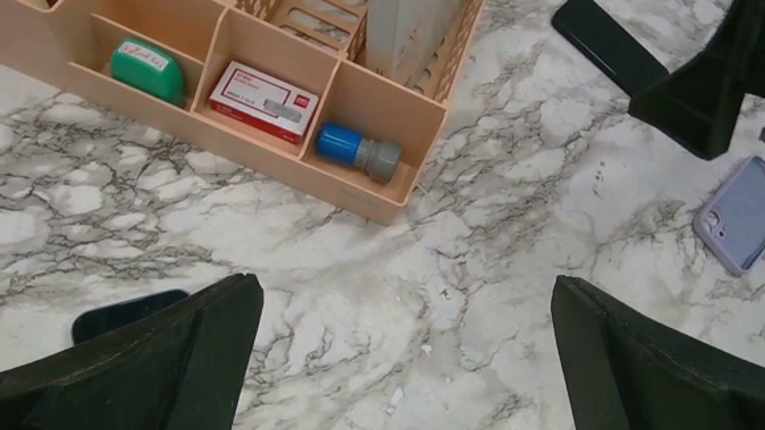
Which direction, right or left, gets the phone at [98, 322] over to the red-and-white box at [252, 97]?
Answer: right
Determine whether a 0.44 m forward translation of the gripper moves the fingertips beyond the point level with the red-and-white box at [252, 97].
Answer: yes
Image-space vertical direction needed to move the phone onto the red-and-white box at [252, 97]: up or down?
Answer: up
